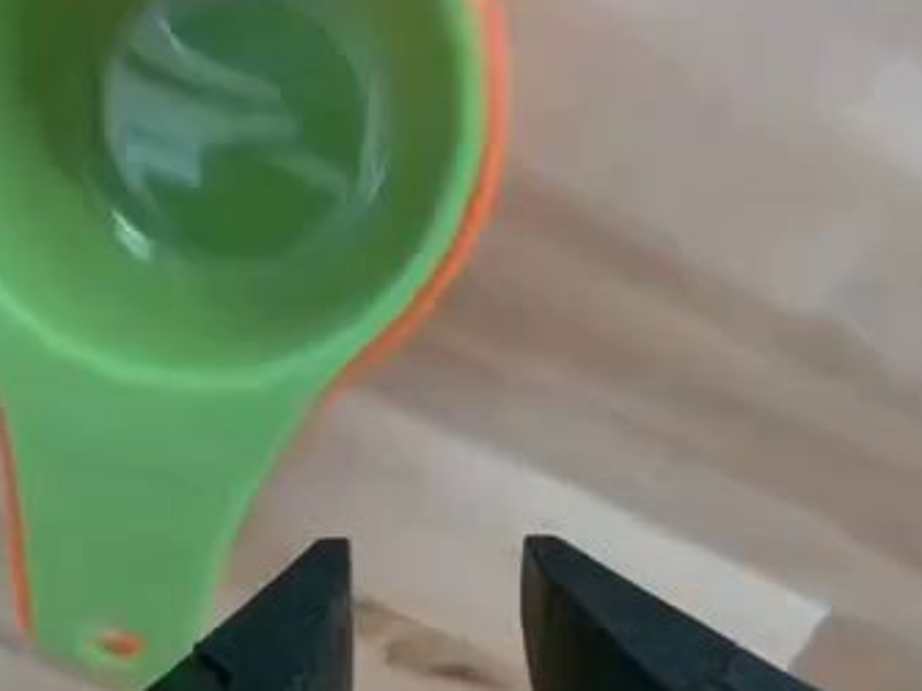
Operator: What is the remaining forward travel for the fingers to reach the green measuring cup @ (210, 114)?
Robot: Approximately 8.2 cm
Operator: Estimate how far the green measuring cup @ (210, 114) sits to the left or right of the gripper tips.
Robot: Left by 4.0 cm
